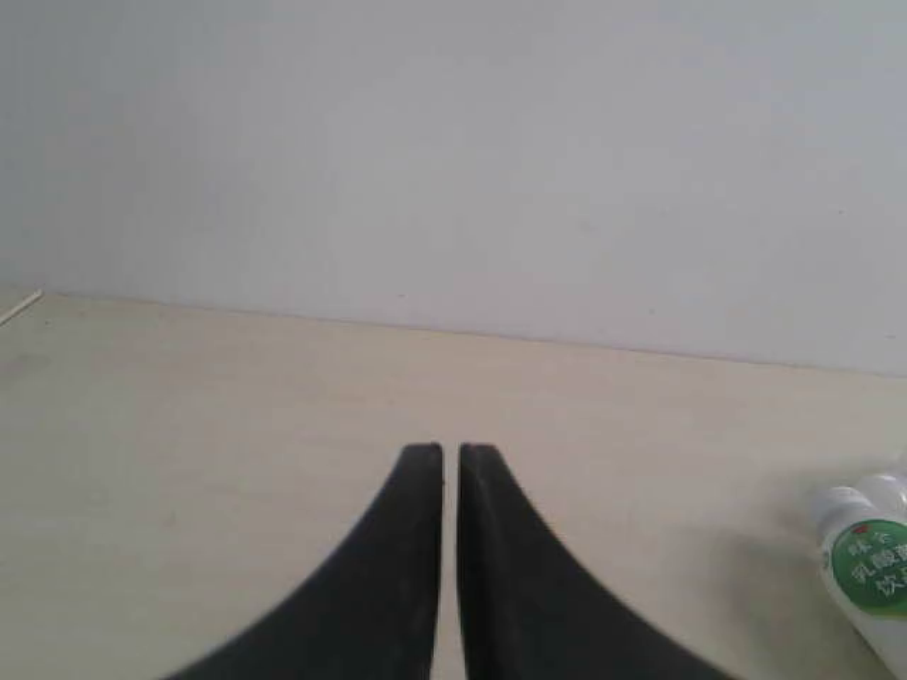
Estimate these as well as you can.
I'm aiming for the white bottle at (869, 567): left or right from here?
Right.
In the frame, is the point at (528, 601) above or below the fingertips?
Below.
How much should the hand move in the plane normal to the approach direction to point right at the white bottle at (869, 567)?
Right 21.4cm / down 18.1cm.
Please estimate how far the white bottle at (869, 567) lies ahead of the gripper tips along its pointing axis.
19.3cm.
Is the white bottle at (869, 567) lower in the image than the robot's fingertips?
Yes.
